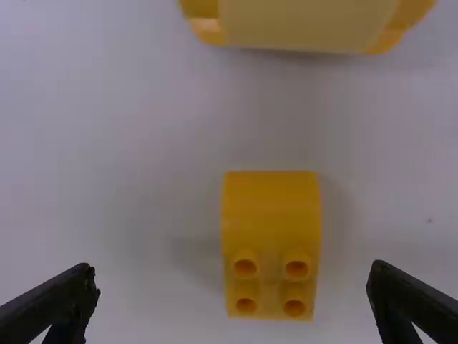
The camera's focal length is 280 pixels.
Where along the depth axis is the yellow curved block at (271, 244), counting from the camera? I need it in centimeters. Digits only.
8.5
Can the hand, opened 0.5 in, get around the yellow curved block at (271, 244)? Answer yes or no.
no
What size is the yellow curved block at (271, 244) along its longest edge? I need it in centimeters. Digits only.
5.1
